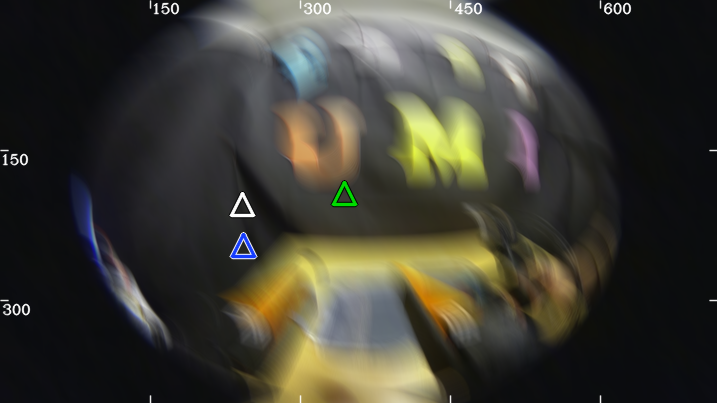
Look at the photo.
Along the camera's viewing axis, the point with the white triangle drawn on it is 0.64m out.
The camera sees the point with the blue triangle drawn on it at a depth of 0.63m.
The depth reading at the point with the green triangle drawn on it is 0.64m.
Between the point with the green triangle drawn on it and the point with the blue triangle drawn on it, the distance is 0.51m.
